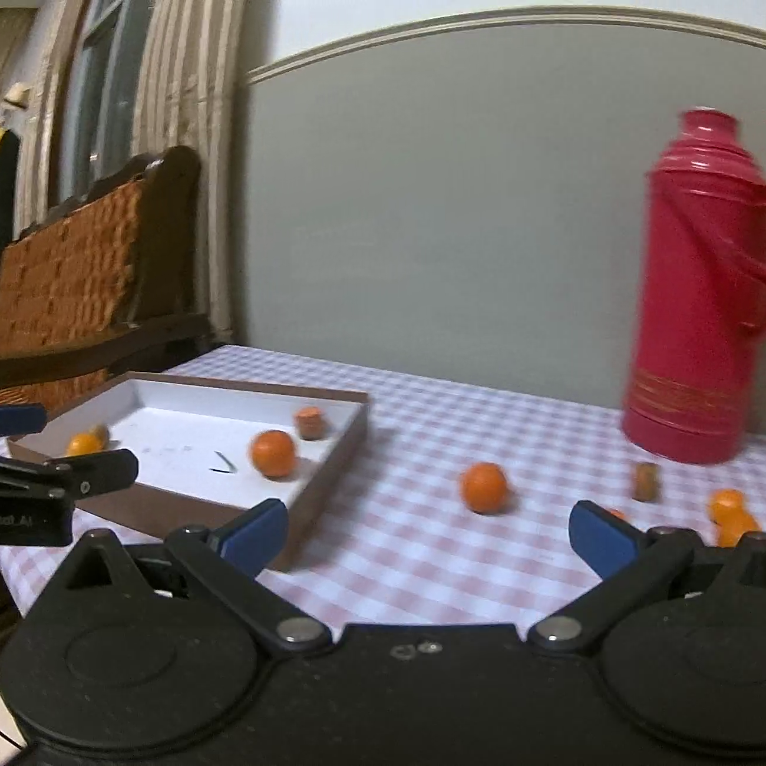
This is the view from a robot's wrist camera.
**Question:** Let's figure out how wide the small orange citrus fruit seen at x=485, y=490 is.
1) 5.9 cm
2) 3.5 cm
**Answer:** 2

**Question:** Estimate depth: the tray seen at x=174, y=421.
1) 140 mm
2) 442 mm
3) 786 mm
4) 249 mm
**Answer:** 2

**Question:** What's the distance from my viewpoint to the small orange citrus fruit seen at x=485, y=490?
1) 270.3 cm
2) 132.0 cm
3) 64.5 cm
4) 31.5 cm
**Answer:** 4

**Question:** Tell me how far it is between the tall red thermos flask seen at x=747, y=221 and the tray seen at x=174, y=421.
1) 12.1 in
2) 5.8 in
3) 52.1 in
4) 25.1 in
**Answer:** 4

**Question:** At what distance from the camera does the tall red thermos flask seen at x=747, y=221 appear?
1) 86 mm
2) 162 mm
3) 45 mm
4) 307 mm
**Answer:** 4

